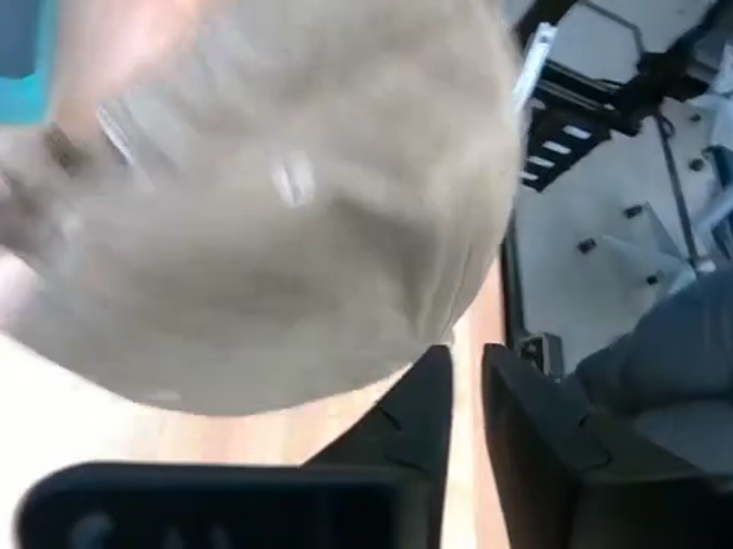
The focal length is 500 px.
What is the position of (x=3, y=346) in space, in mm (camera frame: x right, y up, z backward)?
(-265, -54, -382)

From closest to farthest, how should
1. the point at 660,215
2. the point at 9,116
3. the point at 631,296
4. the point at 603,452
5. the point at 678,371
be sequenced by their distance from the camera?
the point at 603,452, the point at 9,116, the point at 678,371, the point at 631,296, the point at 660,215

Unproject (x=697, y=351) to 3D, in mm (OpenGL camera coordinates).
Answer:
(524, -122, -738)

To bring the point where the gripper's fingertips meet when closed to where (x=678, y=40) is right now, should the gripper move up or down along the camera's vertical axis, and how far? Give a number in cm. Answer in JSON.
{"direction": "up", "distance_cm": 36.0}

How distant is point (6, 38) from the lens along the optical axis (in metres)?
0.423

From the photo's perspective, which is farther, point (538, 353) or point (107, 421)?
point (538, 353)

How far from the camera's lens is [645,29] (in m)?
2.815

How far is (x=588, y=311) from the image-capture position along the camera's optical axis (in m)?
1.812

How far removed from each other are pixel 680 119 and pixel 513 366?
10.564ft

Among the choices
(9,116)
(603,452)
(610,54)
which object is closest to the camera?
(603,452)

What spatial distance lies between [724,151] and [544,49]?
4.344 feet

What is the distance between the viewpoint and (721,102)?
2.541 metres

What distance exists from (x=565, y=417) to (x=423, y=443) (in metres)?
0.021

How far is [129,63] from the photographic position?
20.15 inches

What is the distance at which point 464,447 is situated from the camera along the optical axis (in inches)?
19.28

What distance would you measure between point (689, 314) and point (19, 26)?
0.936m

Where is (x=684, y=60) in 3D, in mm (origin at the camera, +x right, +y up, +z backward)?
(455, 307, -669)

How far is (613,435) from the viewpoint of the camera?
2.39 inches

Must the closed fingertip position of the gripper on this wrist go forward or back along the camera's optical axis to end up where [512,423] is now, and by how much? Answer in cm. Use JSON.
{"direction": "back", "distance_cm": 3.7}

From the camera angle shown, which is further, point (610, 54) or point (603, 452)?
point (610, 54)

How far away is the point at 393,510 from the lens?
0.128ft

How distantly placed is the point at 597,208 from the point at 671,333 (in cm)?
142.3

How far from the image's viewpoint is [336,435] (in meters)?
0.446

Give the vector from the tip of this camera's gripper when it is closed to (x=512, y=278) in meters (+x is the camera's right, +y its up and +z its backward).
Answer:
(0.160, 0.016, -0.485)

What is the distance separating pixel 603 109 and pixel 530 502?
0.854 metres

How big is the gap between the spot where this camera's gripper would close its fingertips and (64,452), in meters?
0.369

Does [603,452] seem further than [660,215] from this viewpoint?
No
